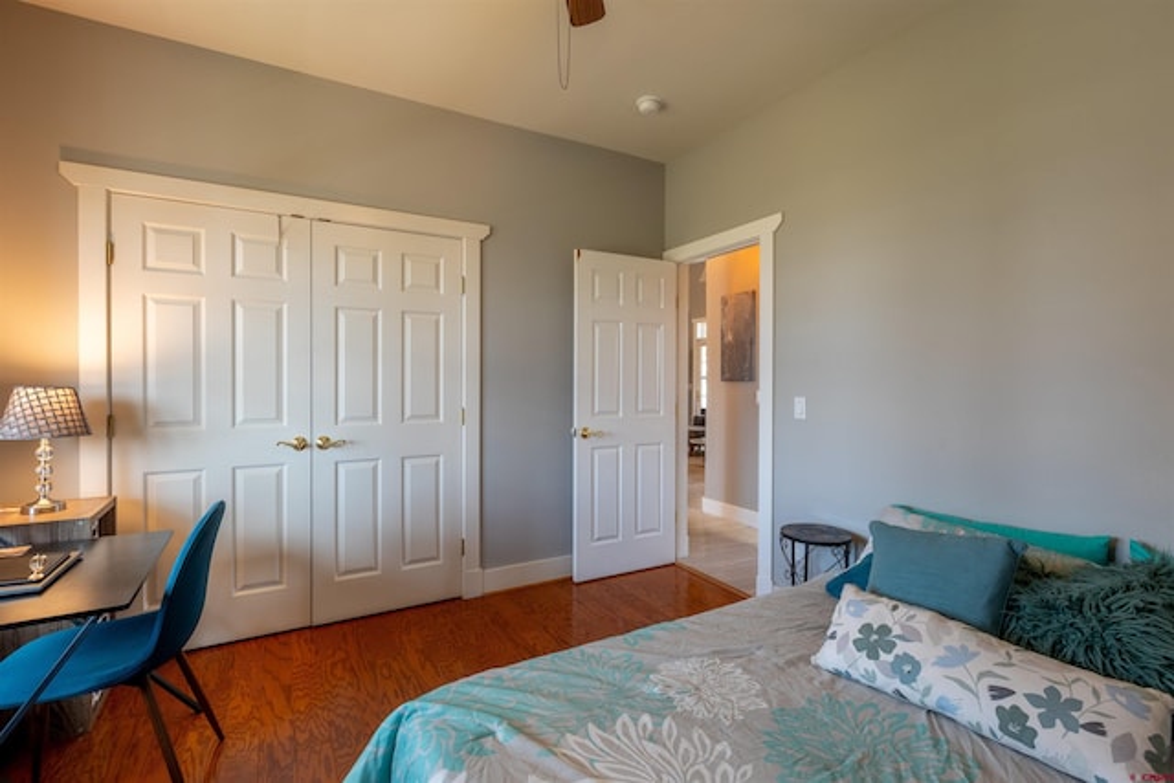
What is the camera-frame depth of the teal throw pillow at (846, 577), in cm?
182.8
